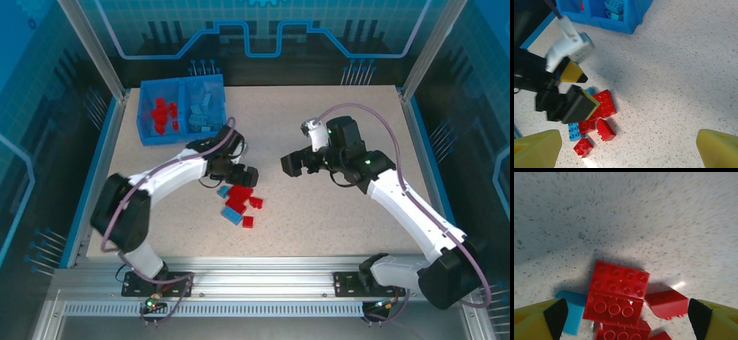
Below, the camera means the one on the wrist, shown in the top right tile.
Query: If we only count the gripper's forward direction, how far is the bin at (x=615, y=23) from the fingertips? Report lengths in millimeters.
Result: 358 mm or so.
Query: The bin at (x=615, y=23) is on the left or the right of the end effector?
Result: Left, no doubt.
